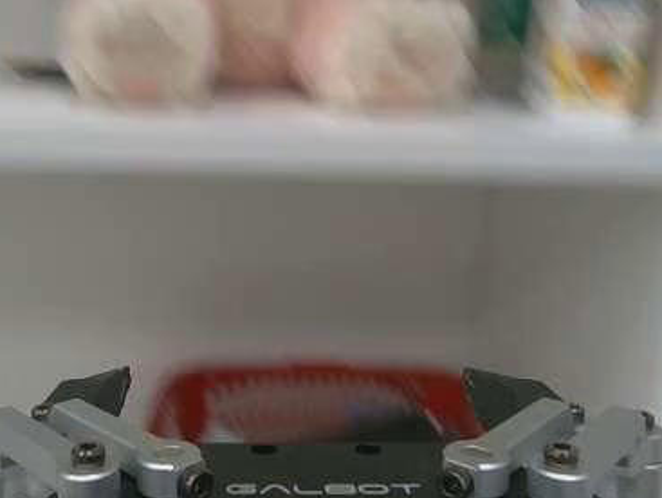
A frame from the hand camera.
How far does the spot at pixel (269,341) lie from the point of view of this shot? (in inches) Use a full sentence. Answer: Seen from the camera, the spot at pixel (269,341) lies at a depth of 22.1 in.
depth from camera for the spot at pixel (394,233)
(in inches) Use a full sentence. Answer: In camera coordinates, the spot at pixel (394,233) has a depth of 21.6 in.
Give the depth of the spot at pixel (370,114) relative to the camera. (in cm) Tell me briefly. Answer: The spot at pixel (370,114) sits 33.4 cm from the camera.
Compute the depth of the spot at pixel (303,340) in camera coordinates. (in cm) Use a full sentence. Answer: From the lens, the spot at pixel (303,340) is about 56.4 cm away.
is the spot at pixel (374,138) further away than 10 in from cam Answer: yes
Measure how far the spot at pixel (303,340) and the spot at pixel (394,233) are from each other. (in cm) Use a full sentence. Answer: The actual distance between the spot at pixel (303,340) and the spot at pixel (394,233) is close to 11.0 cm.
